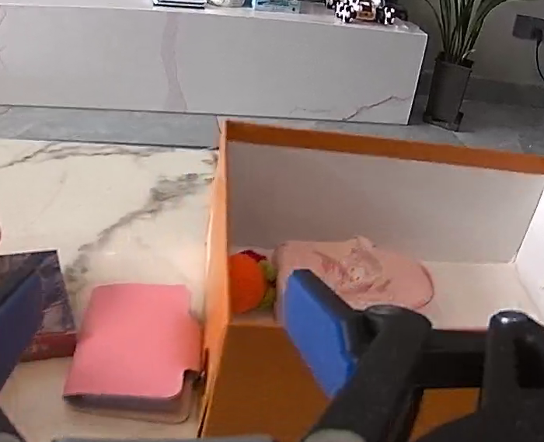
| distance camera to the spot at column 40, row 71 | 1.48 metres |
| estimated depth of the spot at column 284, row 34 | 1.57 metres |
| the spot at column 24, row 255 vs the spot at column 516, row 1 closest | the spot at column 24, row 255 |
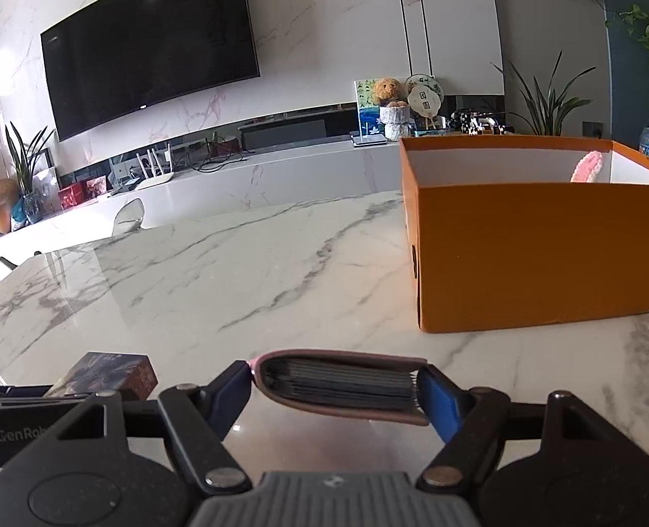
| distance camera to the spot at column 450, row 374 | 0.24 metres |
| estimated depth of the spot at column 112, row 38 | 1.37 metres |
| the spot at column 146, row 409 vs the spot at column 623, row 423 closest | the spot at column 146, row 409 |
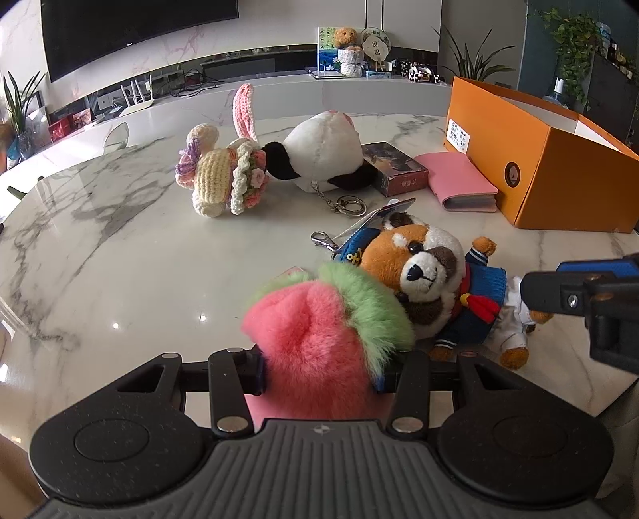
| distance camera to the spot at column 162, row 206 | 0.30 metres |
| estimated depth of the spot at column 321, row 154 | 0.26 metres |
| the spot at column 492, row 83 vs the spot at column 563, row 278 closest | the spot at column 563, row 278 |
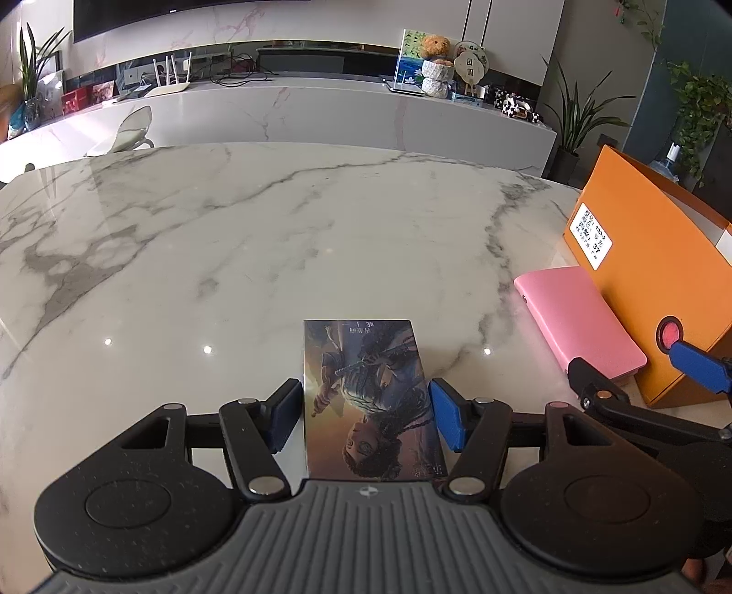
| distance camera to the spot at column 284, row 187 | 0.31 metres |
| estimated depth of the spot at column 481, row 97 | 1.29 metres |
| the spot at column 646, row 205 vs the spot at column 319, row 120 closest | the spot at column 646, row 205 |
